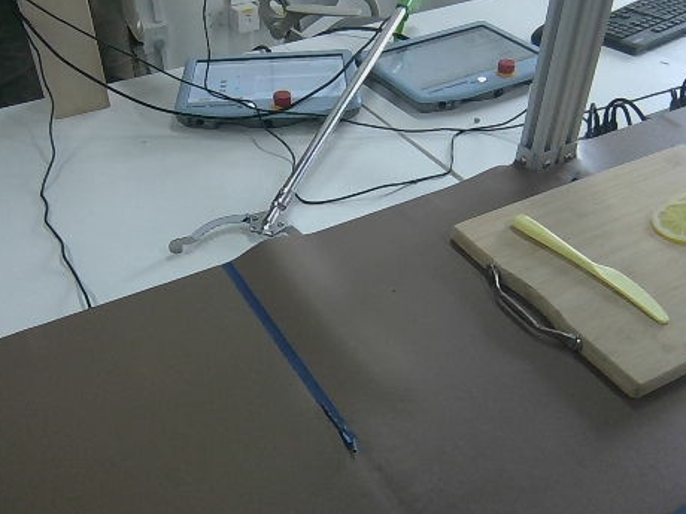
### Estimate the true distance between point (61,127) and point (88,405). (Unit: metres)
0.704m

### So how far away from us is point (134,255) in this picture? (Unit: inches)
33.5in

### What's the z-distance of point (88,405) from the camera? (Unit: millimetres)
535mm

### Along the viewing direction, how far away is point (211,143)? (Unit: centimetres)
106.7cm

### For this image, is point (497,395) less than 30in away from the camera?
Yep

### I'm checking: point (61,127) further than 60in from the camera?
Nope

